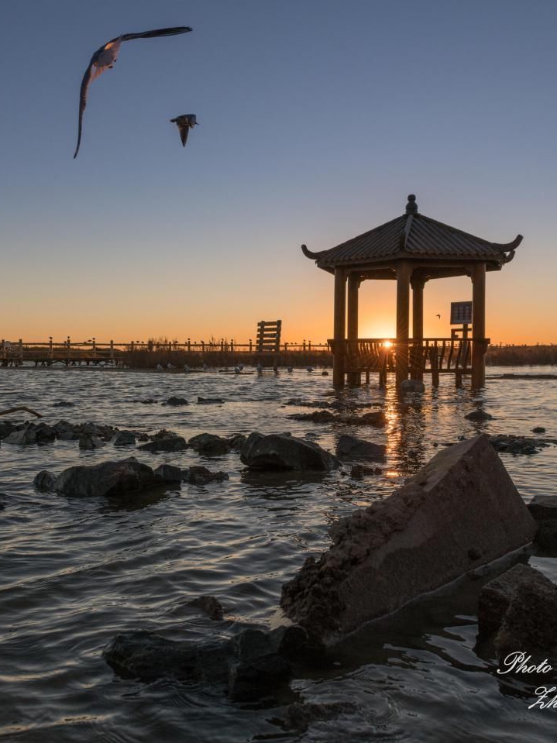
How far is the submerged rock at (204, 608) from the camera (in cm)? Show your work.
Endpoints: (189, 601), (222, 619)
Real size ≈ 22.9 cm
Apparent size = √((222 - 189)² + (619 - 601)²) = 38 px
Focal length ≈ 670 px
Depth = focal length × real size / apparent size = 670 × 22.9 / 38 = 403.8 cm
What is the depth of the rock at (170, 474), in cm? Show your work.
Endpoints: (154, 474), (182, 474)
Real size ≈ 34.1 cm
Apparent size = 182 - 154 = 28 px
Depth = focal length × real size / apparent size = 670 × 34.1 / 28 = 816.0 cm
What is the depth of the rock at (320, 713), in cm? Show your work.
Endpoints: (284, 713), (354, 713)
Real size ≈ 29.7 cm
Apparent size = 354 - 284 = 70 px
Depth = focal length × real size / apparent size = 670 × 29.7 / 70 = 284.3 cm
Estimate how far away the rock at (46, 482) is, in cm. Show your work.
Endpoints: (33, 480), (56, 480)
Real size ≈ 26.9 cm
Apparent size = 56 - 33 = 23 px
Depth = focal length × real size / apparent size = 670 × 26.9 / 23 = 783.6 cm
